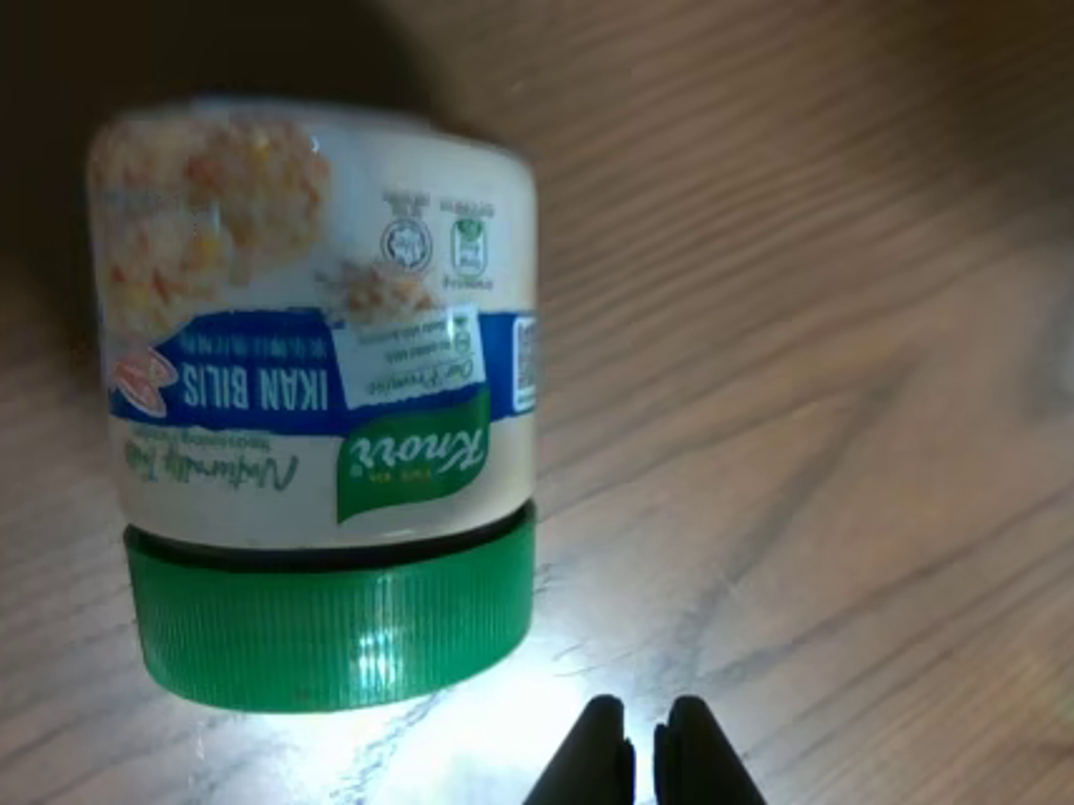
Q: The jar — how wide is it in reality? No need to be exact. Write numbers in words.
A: six centimetres
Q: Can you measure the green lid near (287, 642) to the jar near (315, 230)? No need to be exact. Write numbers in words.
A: six centimetres
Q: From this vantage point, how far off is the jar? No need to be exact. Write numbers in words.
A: ten centimetres
